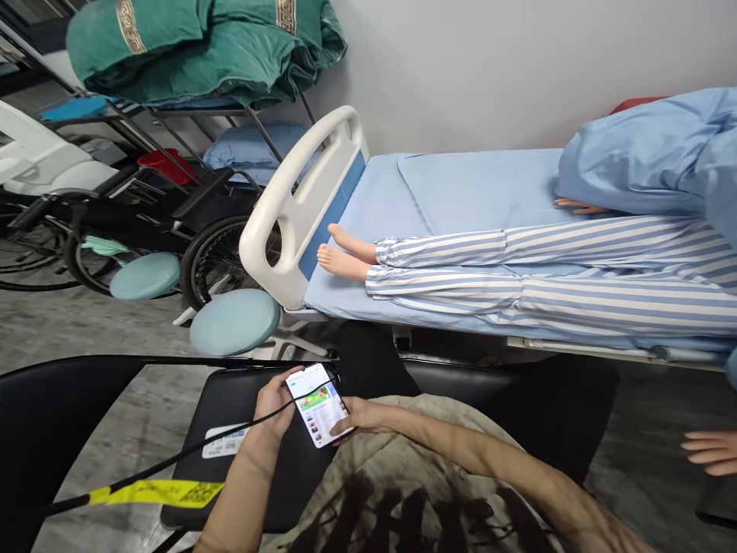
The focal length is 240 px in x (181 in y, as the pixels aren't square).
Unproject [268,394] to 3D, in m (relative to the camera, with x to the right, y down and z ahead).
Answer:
(-0.164, 0.253, 0.396)

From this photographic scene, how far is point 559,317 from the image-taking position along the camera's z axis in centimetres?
47.2

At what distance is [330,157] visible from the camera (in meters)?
0.698

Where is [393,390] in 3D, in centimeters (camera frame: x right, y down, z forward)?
(8.4, 50.1, 79.2)

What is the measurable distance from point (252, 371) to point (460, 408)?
58.5 centimetres

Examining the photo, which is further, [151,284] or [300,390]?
[151,284]

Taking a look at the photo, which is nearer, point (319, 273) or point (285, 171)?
point (285, 171)

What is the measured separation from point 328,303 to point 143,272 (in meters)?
0.884

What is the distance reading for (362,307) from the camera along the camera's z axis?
60.7 centimetres

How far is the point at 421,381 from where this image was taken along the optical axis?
1.898ft

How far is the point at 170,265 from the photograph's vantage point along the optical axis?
3.258ft

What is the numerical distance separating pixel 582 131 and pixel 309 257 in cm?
80.3

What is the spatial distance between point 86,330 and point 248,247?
1.719m

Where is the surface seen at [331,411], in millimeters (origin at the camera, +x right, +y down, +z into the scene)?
(-66, 323, 437)

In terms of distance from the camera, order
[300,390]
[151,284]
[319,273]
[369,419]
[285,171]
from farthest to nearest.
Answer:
[151,284] > [319,273] > [285,171] > [300,390] > [369,419]

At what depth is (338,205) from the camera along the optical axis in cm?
78.6

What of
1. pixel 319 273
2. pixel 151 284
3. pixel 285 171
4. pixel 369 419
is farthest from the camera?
pixel 151 284

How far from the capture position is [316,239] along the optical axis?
0.681 meters

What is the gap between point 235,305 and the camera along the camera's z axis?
797mm

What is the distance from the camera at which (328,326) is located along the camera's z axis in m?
1.140

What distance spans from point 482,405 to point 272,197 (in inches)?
29.31

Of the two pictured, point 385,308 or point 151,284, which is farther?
point 151,284

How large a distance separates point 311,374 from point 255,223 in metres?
0.402
